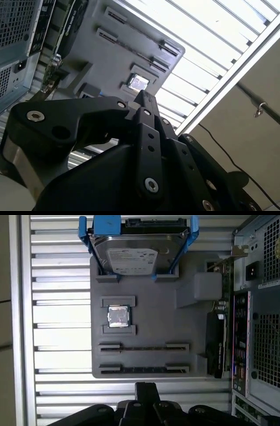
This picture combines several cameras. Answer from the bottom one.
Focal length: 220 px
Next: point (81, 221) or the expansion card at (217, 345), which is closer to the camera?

point (81, 221)

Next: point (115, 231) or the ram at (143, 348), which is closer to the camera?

point (115, 231)

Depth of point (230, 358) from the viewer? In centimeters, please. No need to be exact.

37 cm

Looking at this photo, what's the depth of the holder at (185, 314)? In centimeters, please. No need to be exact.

36 cm

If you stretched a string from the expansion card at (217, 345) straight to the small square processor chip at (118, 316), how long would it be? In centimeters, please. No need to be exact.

15 cm

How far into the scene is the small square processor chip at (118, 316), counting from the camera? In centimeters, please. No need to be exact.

35 cm

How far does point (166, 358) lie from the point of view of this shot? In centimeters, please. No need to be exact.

36 cm

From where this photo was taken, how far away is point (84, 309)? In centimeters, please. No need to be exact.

36 cm

